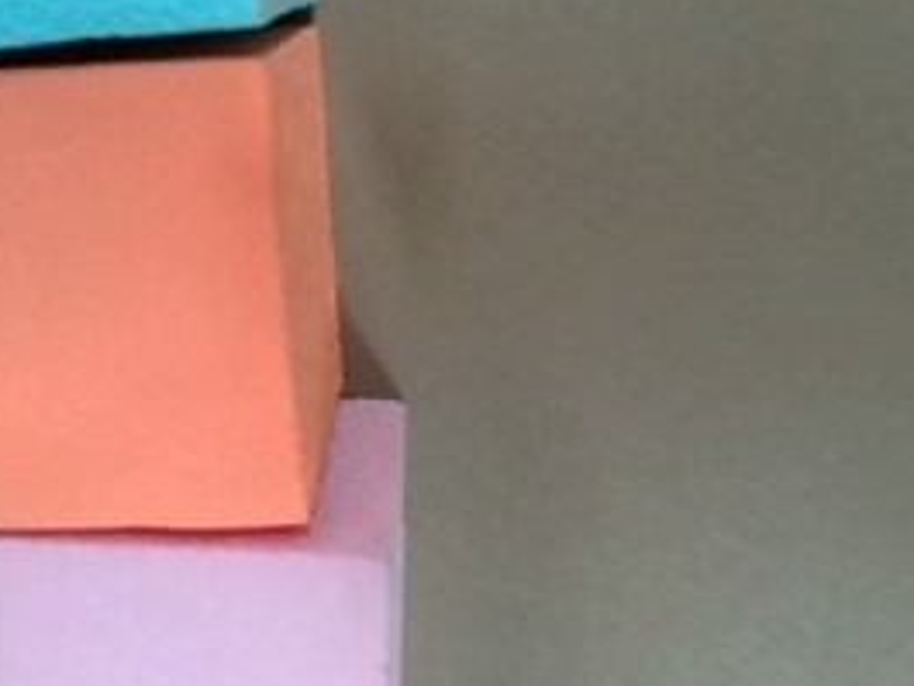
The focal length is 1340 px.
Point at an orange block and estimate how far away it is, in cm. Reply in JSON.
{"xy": [67, 267], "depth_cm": 16.2}
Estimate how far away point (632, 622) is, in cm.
24.1
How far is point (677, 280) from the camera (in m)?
0.221
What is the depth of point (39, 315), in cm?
16.4
